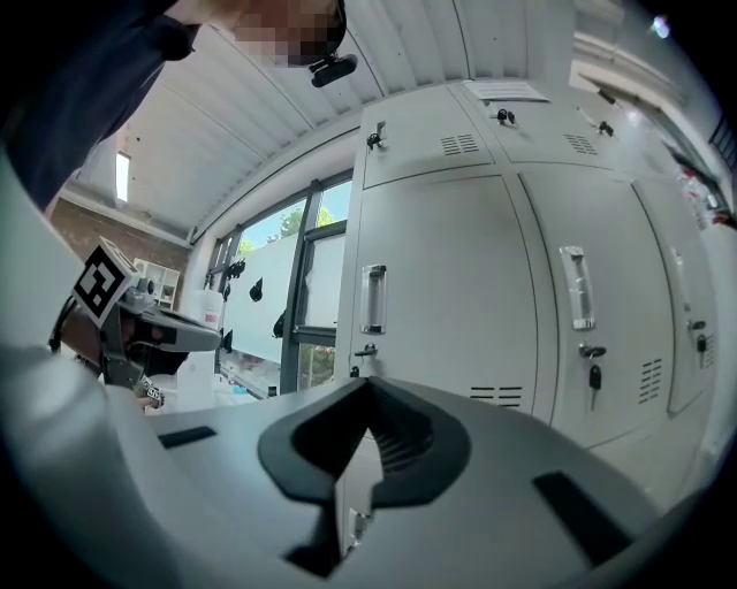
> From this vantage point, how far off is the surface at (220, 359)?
Around 186.6 centimeters.
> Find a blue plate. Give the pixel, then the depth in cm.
I can't answer that: there isn't a blue plate in the photo.
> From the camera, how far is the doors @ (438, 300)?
Roughly 22.3 centimeters from the viewpoint.
